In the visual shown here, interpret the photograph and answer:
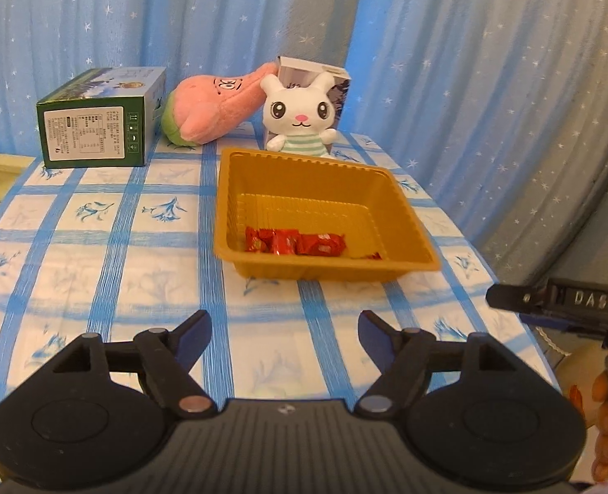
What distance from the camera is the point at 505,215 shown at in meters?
1.049

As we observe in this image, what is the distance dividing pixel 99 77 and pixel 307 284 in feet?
1.852

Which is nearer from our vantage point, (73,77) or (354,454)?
(354,454)

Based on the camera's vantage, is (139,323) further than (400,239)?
No

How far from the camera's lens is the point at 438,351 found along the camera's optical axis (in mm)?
87

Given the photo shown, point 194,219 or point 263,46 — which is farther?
point 263,46

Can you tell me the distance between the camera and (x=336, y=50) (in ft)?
2.074

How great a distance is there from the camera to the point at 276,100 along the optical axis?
46.9 centimetres

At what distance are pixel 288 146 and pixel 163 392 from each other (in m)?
0.481

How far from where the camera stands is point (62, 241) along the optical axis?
306 millimetres

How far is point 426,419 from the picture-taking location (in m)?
0.053

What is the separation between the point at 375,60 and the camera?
0.686 m

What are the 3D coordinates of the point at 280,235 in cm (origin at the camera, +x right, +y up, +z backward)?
(-2.9, 1.4, -37.1)

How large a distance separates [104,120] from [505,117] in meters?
1.040

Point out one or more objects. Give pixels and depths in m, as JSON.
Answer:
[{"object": "grey box", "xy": [314, 67], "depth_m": 0.505}, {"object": "pink plush", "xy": [211, 103], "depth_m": 0.488}, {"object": "white bunny plush", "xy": [300, 115], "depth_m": 0.469}, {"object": "green box", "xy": [100, 124], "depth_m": 0.384}, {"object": "orange plastic tray", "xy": [409, 223], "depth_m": 0.418}]

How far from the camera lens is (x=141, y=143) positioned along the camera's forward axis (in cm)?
43.3

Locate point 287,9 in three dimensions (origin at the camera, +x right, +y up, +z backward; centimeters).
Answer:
(-2.9, 53.6, -54.5)

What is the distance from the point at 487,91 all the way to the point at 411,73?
225 millimetres
